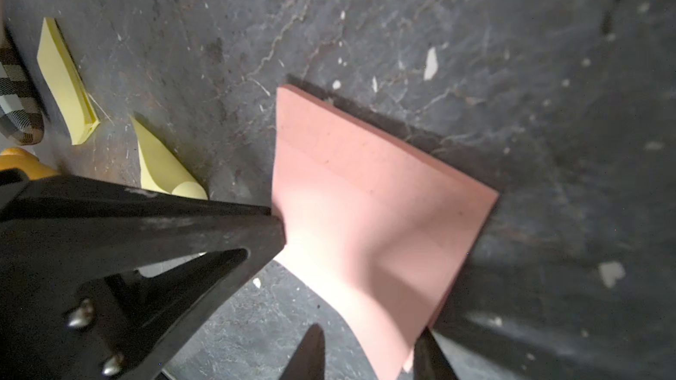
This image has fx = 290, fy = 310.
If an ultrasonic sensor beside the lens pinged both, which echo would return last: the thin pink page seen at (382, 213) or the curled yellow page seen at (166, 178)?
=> The curled yellow page
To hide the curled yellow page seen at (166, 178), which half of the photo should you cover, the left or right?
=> Left
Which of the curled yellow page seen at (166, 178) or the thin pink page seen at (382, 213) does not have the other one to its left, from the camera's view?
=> The curled yellow page
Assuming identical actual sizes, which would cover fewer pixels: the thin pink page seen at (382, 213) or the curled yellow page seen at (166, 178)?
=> The curled yellow page
